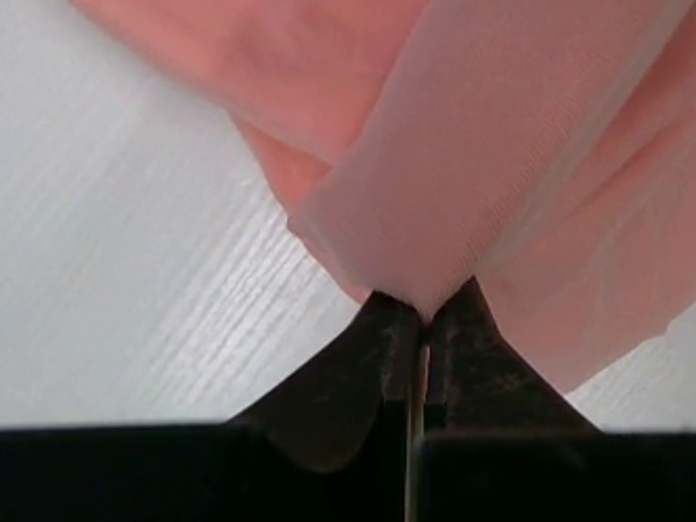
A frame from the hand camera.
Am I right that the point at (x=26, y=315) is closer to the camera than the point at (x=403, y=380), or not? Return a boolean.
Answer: False
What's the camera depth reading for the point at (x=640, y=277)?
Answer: 0.26 m.
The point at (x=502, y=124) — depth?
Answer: 0.14 m.
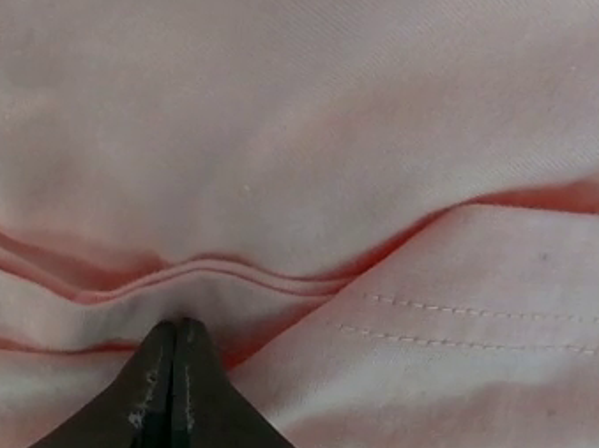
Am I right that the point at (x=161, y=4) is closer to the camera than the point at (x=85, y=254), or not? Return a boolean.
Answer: True
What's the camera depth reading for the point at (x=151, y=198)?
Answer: 0.13 m.
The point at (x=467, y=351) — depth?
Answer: 0.15 m.
